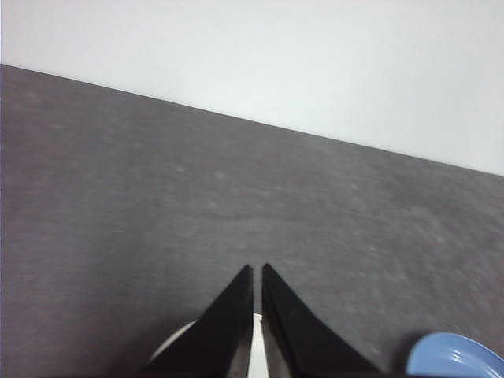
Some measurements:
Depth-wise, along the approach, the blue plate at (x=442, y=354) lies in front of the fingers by 24cm.
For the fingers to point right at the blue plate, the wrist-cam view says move down.
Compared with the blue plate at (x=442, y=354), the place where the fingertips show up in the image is higher.
